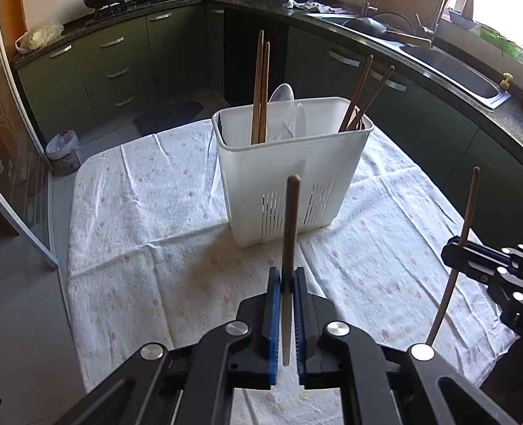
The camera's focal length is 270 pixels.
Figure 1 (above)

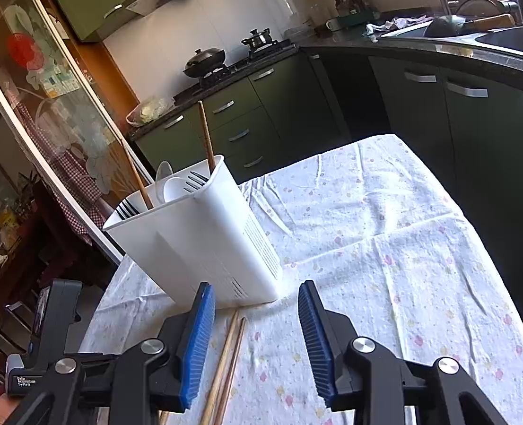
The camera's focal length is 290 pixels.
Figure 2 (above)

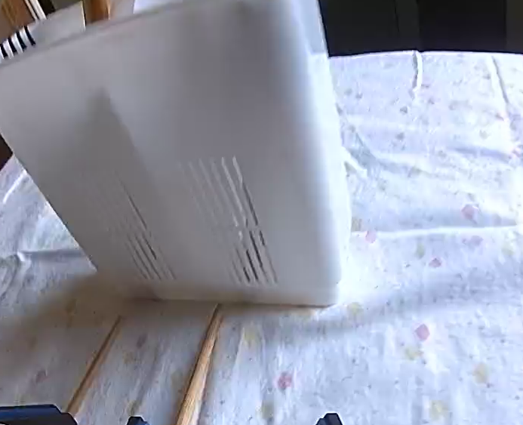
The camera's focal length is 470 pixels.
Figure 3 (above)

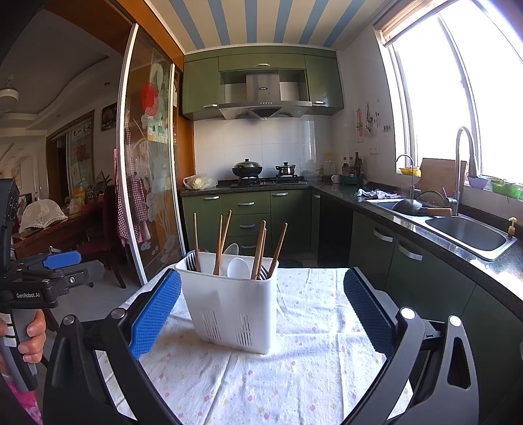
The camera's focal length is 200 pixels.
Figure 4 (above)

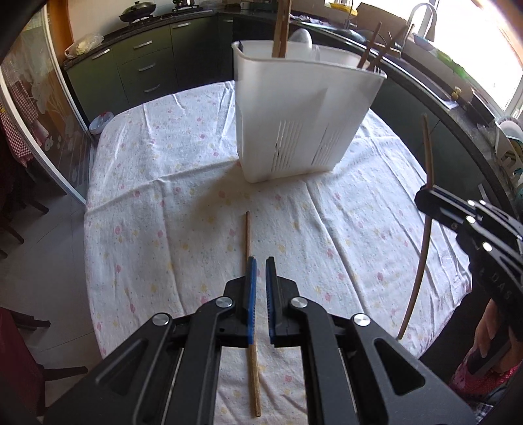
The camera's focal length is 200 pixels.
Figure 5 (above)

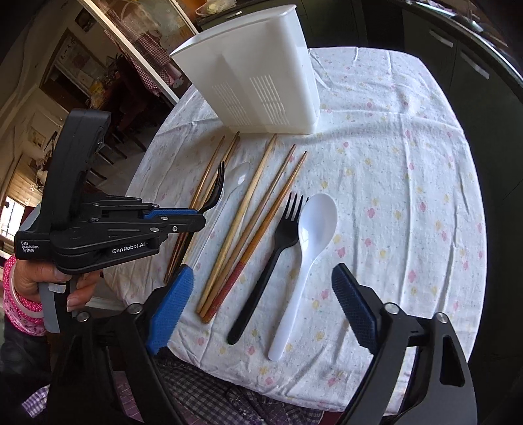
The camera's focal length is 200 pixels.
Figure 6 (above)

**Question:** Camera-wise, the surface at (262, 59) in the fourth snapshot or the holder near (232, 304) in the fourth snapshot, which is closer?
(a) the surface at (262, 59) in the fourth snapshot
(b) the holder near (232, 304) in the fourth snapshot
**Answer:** (b) the holder near (232, 304) in the fourth snapshot

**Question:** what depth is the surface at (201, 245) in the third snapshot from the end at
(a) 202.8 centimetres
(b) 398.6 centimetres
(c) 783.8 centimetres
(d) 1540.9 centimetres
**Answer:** (a) 202.8 centimetres

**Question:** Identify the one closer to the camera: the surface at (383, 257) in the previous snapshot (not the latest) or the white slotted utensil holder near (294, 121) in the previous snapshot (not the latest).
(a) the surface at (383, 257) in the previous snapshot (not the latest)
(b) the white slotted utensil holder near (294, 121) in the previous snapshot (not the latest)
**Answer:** (b) the white slotted utensil holder near (294, 121) in the previous snapshot (not the latest)

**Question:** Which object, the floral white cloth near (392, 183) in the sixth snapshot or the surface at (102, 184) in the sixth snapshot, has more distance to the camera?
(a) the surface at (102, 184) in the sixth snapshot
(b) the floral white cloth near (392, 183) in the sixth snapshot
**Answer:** (a) the surface at (102, 184) in the sixth snapshot

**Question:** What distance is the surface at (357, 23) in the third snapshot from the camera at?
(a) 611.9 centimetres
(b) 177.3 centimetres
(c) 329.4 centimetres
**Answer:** (b) 177.3 centimetres

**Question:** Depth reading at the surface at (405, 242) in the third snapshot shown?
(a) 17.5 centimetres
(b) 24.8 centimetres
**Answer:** (b) 24.8 centimetres

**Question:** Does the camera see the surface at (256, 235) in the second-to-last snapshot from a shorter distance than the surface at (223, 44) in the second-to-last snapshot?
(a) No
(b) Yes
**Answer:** (b) Yes

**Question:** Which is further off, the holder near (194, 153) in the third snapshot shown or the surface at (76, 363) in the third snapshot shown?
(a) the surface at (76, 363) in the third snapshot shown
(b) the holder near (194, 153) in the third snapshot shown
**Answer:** (a) the surface at (76, 363) in the third snapshot shown

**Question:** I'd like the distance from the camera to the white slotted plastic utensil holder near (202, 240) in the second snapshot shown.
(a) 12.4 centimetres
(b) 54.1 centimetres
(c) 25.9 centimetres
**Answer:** (c) 25.9 centimetres

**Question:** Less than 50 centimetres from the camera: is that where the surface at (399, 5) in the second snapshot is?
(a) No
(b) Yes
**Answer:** (a) No

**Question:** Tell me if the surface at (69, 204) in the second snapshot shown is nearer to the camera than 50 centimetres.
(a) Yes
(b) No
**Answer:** (b) No

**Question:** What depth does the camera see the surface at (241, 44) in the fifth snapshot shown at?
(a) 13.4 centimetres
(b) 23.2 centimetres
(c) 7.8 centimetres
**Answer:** (a) 13.4 centimetres

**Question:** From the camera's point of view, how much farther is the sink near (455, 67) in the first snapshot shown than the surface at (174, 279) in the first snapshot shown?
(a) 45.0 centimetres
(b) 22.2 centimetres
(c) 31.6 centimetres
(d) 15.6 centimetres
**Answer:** (a) 45.0 centimetres

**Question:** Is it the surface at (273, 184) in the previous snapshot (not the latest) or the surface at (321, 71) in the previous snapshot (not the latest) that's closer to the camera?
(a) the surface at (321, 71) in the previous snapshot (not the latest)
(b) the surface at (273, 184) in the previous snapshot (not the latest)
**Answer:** (a) the surface at (321, 71) in the previous snapshot (not the latest)

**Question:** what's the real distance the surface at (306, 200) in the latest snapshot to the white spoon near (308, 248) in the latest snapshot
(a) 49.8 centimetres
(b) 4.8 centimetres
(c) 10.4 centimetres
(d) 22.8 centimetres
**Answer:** (b) 4.8 centimetres

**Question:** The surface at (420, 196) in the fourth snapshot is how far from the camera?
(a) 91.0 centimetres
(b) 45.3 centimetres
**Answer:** (a) 91.0 centimetres

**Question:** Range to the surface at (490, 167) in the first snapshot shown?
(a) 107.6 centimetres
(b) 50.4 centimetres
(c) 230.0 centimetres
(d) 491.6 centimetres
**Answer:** (b) 50.4 centimetres

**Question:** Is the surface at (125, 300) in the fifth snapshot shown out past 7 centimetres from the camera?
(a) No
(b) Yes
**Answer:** (b) Yes

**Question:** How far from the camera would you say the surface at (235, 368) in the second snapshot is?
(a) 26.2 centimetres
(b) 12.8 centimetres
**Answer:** (a) 26.2 centimetres

